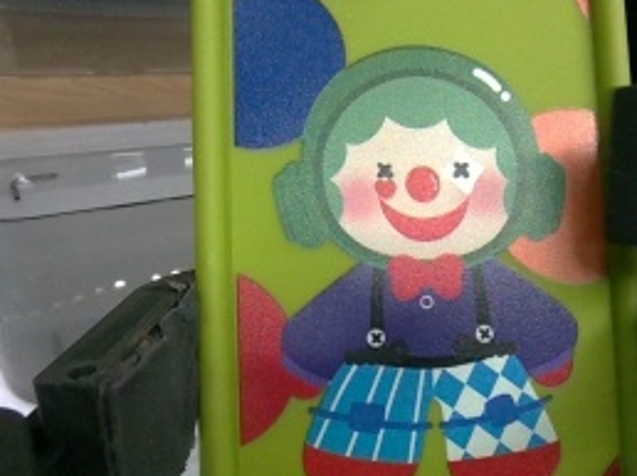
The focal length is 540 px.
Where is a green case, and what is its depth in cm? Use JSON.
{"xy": [425, 452], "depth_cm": 8.2}
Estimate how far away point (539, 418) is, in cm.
8.4
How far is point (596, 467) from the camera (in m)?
0.084
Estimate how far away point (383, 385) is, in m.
0.082
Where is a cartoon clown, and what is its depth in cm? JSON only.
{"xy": [423, 181], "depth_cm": 8.5}
